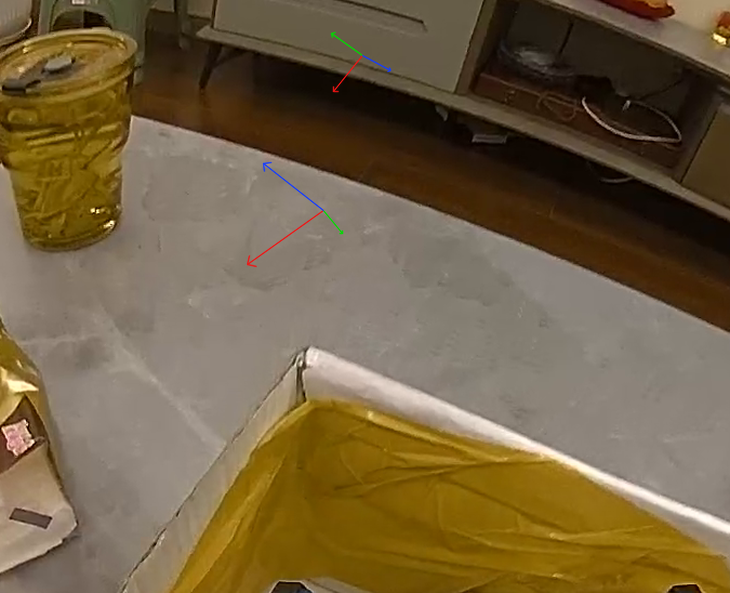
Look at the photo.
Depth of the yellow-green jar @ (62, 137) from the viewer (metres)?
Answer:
0.3m
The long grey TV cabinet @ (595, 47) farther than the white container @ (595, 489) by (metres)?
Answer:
1.3m
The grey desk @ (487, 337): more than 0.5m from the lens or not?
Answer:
no
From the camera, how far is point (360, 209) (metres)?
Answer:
0.4m
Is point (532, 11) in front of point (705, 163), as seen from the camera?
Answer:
no
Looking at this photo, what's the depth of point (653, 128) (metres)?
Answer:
1.3m
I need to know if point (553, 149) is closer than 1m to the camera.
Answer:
no
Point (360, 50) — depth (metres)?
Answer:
1.4m
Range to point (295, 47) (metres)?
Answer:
1.4m
